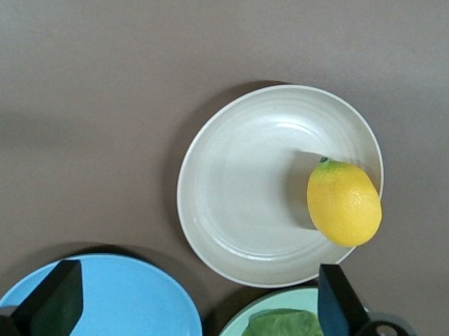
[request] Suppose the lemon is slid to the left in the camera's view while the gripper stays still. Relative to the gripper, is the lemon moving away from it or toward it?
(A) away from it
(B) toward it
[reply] (B)
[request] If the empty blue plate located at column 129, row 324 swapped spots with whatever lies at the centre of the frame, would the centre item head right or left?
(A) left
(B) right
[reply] (A)
